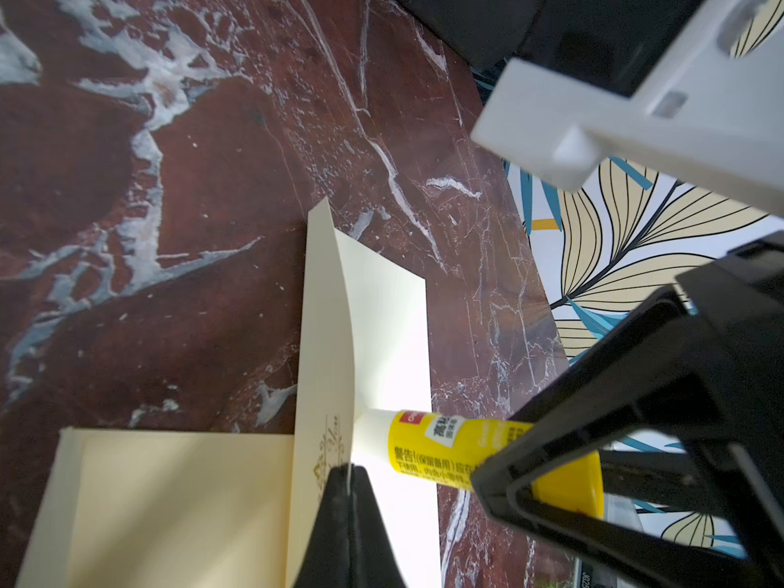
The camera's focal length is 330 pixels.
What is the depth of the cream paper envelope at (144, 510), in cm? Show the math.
Real size ≈ 7.7 cm
Edges: (40, 508), (288, 515)
Apparent size = √((288 − 40)² + (515 − 508)²) = 248 px
Distance = focal length × real size / apparent size = 330 × 7.7 / 248 = 10.2 cm
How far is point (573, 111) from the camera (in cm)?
7.7
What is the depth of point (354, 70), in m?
0.239
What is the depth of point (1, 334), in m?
0.087
